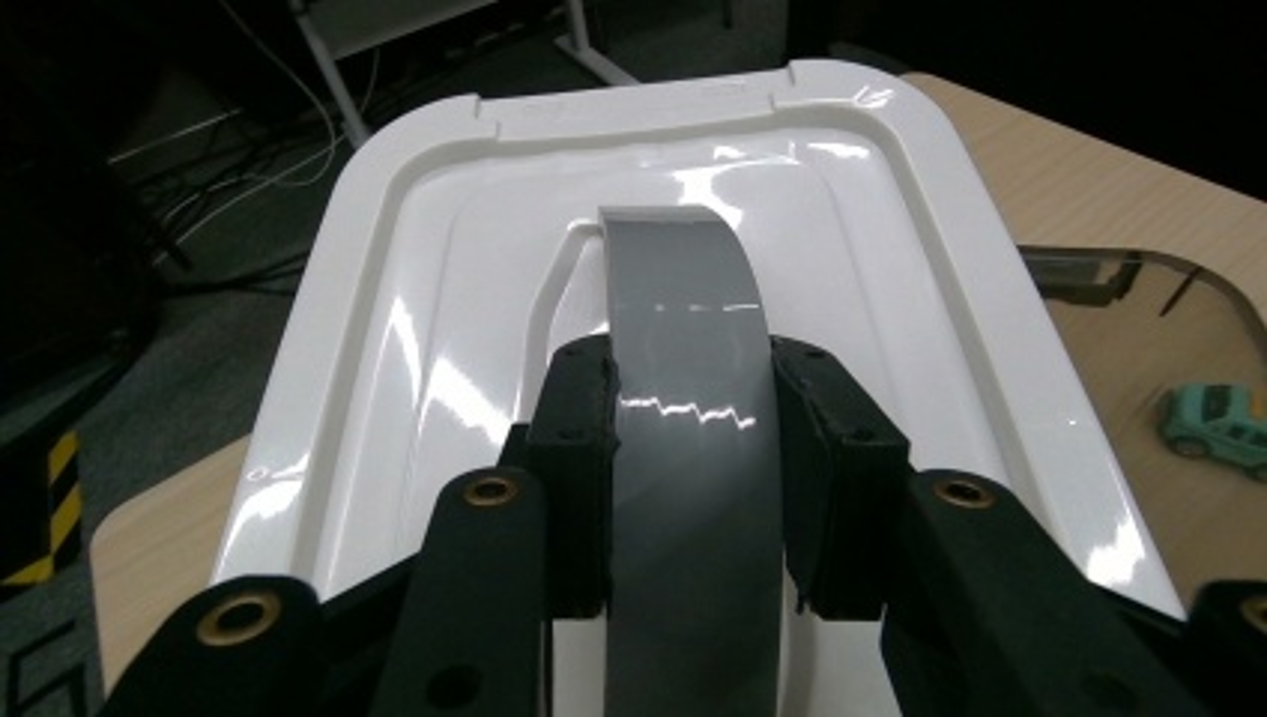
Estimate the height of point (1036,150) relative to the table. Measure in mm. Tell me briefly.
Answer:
Its height is 0 mm.
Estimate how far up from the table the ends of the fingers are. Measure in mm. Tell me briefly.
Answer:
I'd estimate 258 mm.
